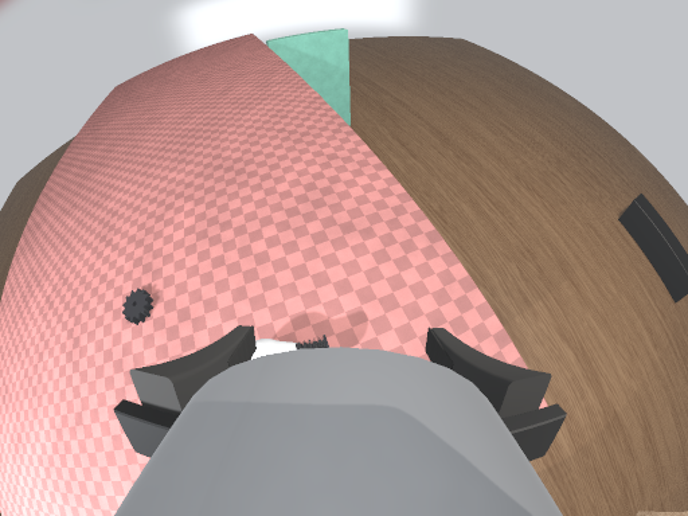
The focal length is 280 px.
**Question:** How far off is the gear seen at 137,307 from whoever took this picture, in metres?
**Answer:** 0.261 m.

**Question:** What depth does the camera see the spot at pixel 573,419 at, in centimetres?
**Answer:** 74.9 cm.

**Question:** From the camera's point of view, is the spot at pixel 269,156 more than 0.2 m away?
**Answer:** Yes.

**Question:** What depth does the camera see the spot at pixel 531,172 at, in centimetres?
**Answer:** 157.5 cm.

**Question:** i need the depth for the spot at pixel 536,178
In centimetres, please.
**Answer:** 154.5 cm.

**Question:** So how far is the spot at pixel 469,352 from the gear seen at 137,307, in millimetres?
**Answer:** 333 mm.

